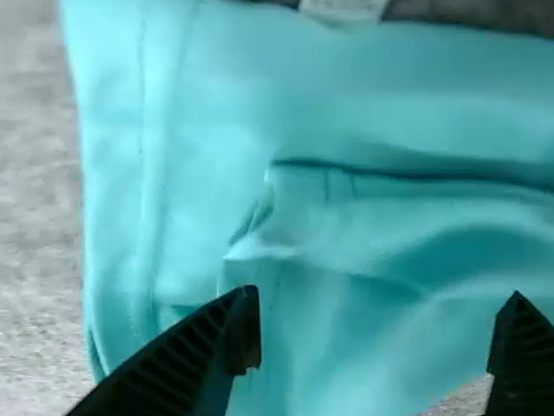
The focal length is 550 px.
So how far away from us is pixel <117, 223> in this picture?
The picture puts pixel <117, 223> at a depth of 5.4 inches.

What is the depth value of pixel <392, 72>?
Pixel <392, 72> sits 4.1 inches from the camera.

Give the depth of pixel <121, 145> relative to the camera.
The camera sees pixel <121, 145> at a depth of 4.7 inches.

Depth of pixel <312, 139> from the viewer?
Looking through the camera, pixel <312, 139> is about 4.4 inches away.

What's the camera's distance to pixel <436, 134>?
The distance between the lens and pixel <436, 134> is 4.5 inches.

Say the depth of pixel <440, 197>.
From where the picture was taken, pixel <440, 197> is about 4.8 inches away.

